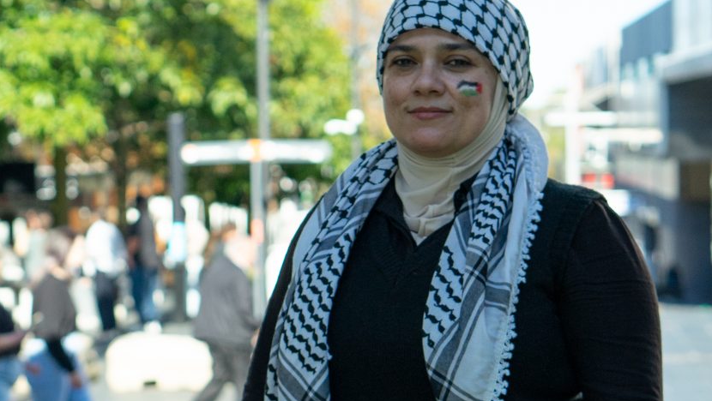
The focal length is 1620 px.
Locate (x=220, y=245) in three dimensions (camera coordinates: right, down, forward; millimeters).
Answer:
(-1142, 378, 13572)

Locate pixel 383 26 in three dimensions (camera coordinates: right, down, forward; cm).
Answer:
(5, -29, 276)

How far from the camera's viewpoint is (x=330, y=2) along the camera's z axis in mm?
48523

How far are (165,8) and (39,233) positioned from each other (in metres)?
4.11

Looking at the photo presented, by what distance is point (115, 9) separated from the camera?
911 inches

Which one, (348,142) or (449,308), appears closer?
(449,308)

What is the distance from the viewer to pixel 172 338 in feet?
50.5

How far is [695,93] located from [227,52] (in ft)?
44.1

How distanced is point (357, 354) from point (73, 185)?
41528 mm

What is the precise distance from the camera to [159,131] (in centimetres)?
2911

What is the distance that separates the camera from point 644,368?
252 cm

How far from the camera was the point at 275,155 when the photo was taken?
68.4 ft

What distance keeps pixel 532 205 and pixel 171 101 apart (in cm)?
2356

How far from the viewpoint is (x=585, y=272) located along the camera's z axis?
2.53m

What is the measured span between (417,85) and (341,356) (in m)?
0.46

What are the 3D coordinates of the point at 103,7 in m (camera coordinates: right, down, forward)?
(-3.59, -2.75, 22.95)

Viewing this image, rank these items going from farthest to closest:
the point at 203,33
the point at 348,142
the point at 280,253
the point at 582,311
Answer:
the point at 348,142 → the point at 203,33 → the point at 280,253 → the point at 582,311

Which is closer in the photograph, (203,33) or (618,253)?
(618,253)

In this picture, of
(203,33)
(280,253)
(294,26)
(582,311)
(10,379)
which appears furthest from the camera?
(294,26)

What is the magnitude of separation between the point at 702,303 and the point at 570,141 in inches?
470

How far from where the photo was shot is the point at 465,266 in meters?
2.55

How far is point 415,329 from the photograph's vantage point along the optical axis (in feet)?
8.46
